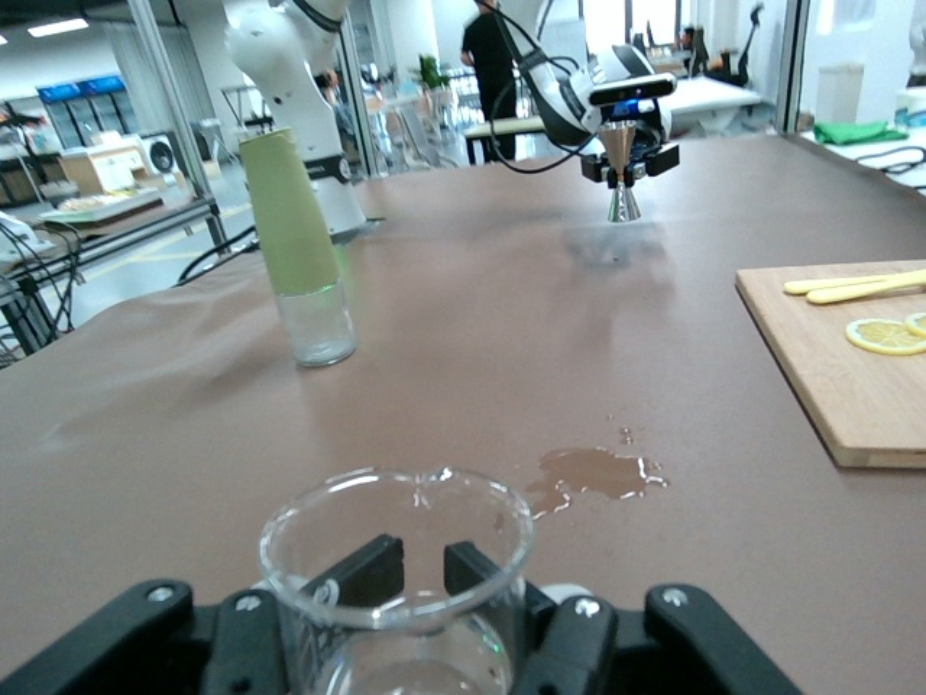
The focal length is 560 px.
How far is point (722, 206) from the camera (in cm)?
92.9
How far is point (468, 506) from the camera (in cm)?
15.4
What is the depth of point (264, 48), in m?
0.89
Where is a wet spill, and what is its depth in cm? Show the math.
Location: (601, 472)
Edge pixels: (525, 489), (649, 462)
Apparent size = √((649 - 525)² + (489 - 462)²) = 127 px
Actual size ≈ 8.9 cm
Depth = focal length · actual size / apparent size = 560 · 8.9 / 127 = 39.2 cm
